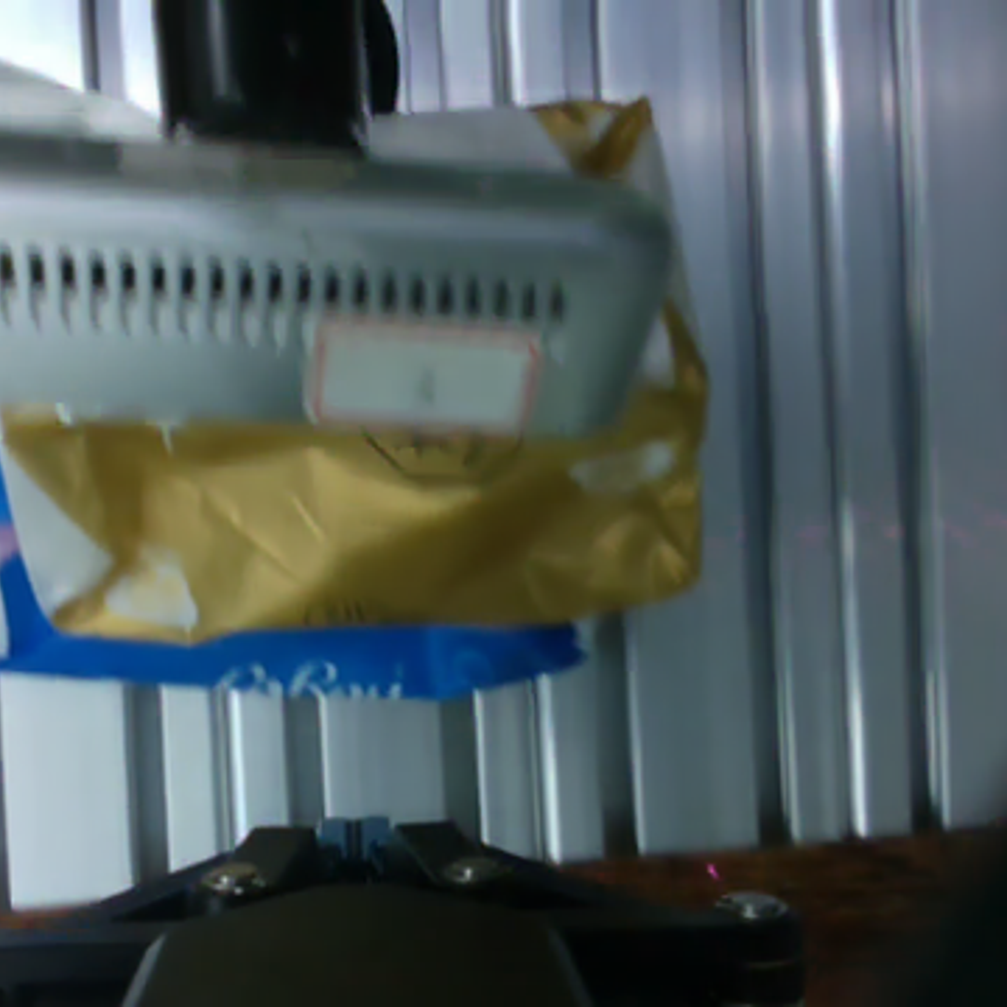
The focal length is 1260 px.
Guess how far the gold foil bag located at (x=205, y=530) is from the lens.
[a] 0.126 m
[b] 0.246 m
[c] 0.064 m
b
